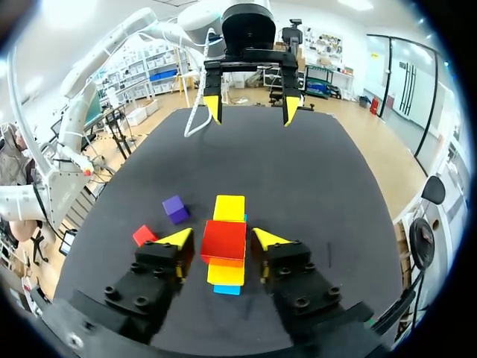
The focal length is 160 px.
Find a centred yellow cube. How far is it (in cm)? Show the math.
Location: (229, 209)
Opposite edges: (215, 208), (244, 208)
Apparent size = 244 - 215 = 29 px
Actual size ≈ 3.0 cm
Depth = focal length × actual size / apparent size = 160 × 3.0 / 29 = 16.6 cm
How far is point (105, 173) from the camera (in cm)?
156.7
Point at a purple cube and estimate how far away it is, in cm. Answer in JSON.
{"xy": [174, 208], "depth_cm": 23.2}
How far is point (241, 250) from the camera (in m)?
0.097
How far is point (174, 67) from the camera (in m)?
3.325
